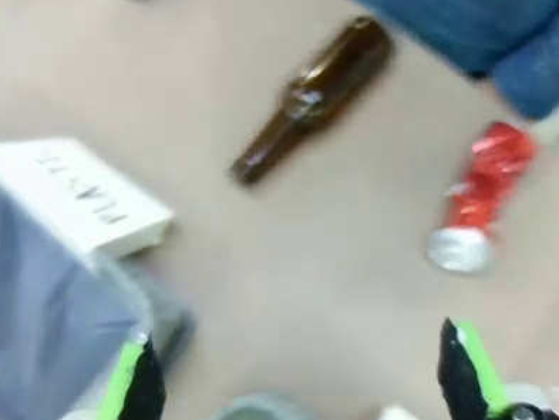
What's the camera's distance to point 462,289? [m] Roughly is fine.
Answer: Around 0.42 m.
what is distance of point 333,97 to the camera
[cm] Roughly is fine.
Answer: Around 43 cm.
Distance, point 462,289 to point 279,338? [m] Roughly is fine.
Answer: Around 0.16 m.
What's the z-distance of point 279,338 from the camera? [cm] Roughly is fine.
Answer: Around 41 cm.
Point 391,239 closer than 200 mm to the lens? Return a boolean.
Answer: False
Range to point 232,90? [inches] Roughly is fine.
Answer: Around 19 in.
